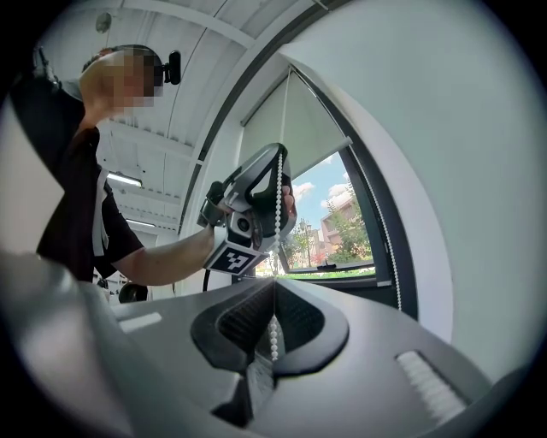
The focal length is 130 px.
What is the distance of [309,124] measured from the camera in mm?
454

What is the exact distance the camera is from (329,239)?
0.672m

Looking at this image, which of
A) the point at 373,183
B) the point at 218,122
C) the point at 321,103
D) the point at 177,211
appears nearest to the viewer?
the point at 373,183

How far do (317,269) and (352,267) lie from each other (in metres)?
0.203

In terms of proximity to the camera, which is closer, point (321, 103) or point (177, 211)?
point (321, 103)

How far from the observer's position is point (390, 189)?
0.737 ft

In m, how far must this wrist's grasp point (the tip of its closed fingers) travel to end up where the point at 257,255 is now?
0.065

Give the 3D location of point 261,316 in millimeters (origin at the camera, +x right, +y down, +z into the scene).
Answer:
(-12, 77, 86)

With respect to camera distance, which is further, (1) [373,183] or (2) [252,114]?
(2) [252,114]

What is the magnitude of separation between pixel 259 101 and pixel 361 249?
4.561 feet

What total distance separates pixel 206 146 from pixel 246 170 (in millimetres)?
2003

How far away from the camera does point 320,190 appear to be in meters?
0.693

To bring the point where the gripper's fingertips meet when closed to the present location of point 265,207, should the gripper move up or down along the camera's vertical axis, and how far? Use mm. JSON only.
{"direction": "up", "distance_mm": 67}

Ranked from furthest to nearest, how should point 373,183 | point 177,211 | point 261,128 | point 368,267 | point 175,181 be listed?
point 177,211 > point 175,181 > point 261,128 > point 368,267 > point 373,183

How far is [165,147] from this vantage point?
1380 millimetres

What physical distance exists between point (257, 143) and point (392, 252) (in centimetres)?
88.2

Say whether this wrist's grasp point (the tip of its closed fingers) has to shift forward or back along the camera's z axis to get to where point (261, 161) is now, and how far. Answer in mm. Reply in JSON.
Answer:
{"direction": "forward", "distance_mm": 60}

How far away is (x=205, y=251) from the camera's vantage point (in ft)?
0.642

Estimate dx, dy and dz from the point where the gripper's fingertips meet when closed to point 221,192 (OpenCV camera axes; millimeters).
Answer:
(-83, -92, 92)

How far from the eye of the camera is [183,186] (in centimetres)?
244.4

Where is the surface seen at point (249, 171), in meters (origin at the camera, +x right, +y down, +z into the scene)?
(-0.038, -0.062, 0.169)

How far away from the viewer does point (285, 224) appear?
0.175m

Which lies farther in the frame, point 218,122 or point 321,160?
point 218,122

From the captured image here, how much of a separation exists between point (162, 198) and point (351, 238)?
382.3 cm

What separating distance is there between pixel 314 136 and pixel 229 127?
988mm

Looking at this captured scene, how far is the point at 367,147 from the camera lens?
27.4 cm

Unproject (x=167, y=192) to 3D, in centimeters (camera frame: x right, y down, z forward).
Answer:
(-267.1, -60.6, 255.5)
